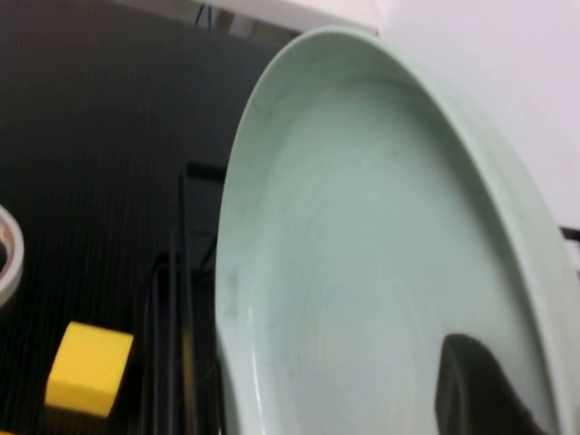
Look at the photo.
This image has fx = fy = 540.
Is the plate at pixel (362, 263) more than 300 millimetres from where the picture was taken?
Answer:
no
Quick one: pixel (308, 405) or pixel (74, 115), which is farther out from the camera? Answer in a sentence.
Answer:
Of the pair pixel (74, 115) and pixel (308, 405), the one farther out is pixel (74, 115).
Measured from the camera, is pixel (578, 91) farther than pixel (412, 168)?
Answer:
yes
